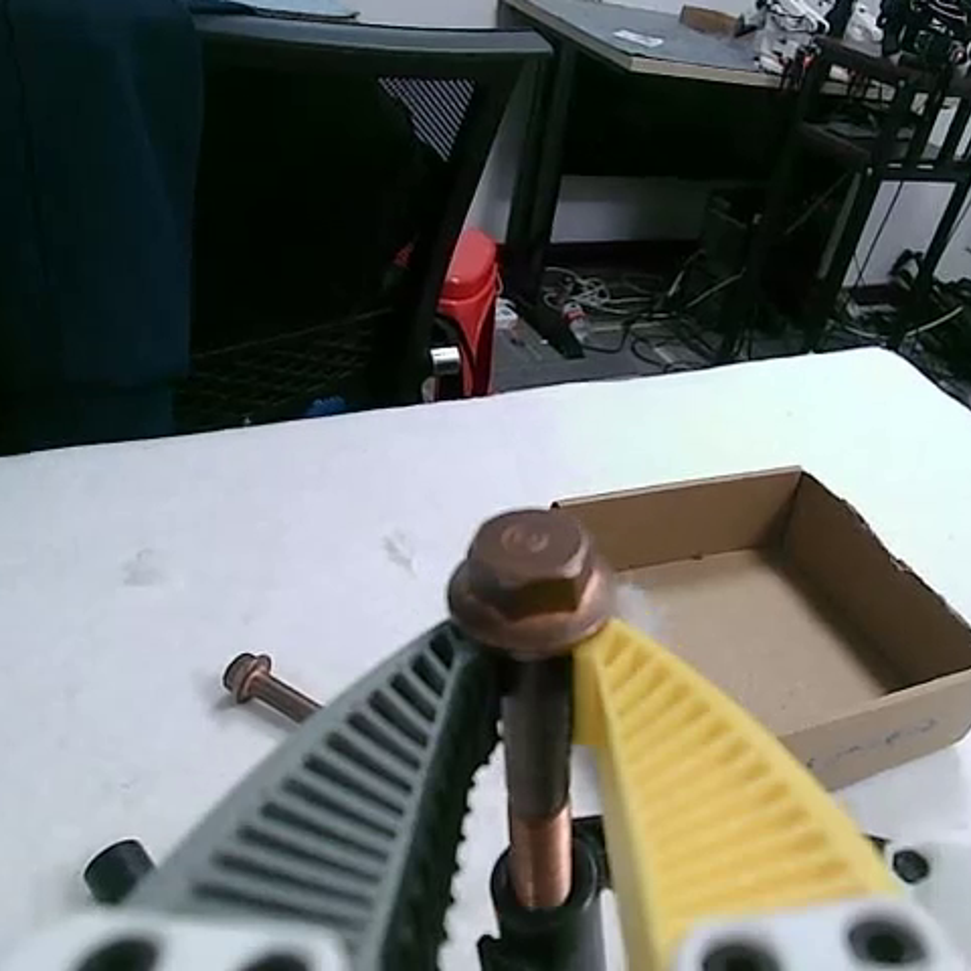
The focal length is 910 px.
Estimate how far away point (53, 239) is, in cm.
44.2
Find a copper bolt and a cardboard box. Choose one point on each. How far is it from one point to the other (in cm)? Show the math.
Copper bolt: at (249, 678), depth ≈ 34.9 cm
Cardboard box: at (771, 587), depth ≈ 47.3 cm
Gap across the image ≈ 22.6 cm
Depth gap = 47.3 − 34.9 = 12.4 cm
Straight-line distance = √(gap across the image² + depth gap²) = √(22.6² + 12.4²) = 25.8 cm
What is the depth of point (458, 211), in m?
0.715
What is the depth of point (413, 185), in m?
0.681
